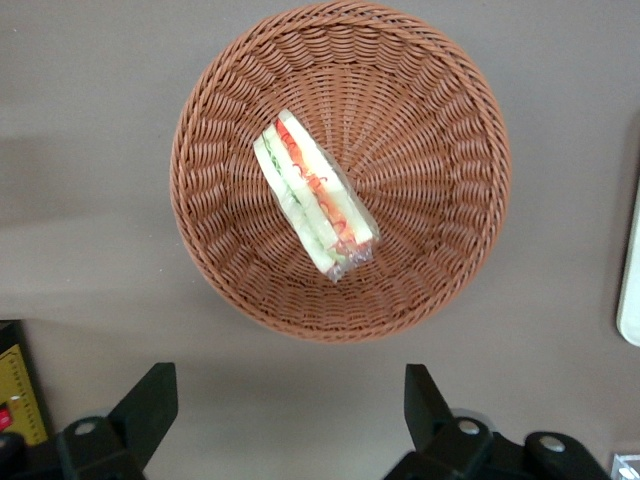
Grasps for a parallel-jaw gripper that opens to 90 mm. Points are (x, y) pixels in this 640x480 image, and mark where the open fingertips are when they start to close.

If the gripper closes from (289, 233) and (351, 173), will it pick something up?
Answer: Yes

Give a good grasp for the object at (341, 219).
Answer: [[280, 237], [353, 161]]

